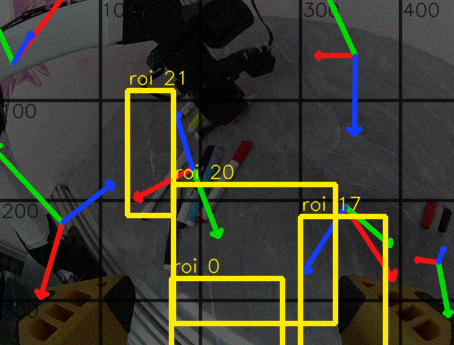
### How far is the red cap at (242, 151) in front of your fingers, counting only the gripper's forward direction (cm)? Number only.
29.2

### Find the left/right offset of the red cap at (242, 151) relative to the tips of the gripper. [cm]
right: 1.3

